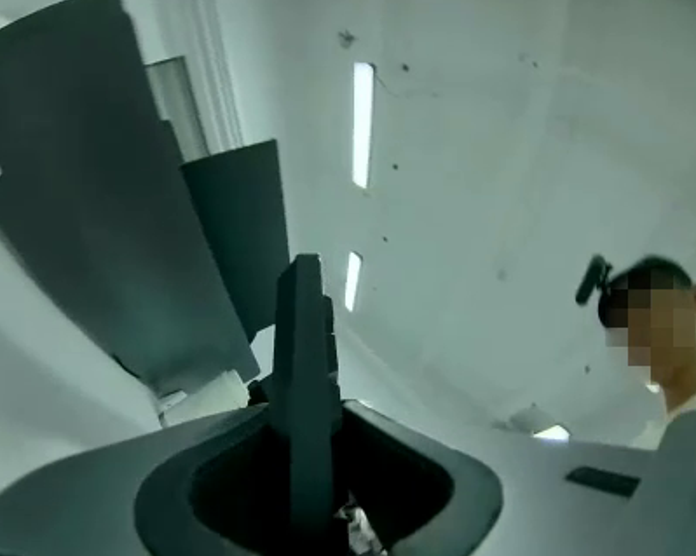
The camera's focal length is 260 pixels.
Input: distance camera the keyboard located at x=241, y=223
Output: Roughly 54.0 cm from the viewpoint.
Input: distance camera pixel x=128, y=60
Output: Roughly 16.4 cm from the viewpoint.
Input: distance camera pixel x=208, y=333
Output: Roughly 46.9 cm from the viewpoint.
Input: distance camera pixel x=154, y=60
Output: Roughly 189.9 cm from the viewpoint.
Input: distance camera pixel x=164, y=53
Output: Roughly 192.3 cm from the viewpoint.
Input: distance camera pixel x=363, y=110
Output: Roughly 256.2 cm from the viewpoint.
